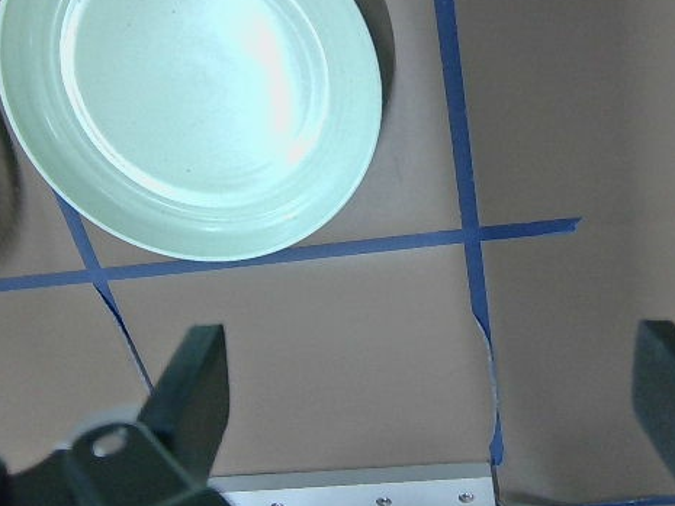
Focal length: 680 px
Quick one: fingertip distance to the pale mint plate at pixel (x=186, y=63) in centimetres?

25

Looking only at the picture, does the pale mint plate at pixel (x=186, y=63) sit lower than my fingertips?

no

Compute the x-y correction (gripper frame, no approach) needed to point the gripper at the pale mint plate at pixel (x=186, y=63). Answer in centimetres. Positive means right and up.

[-12, 5]

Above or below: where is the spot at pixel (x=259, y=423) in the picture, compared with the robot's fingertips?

below

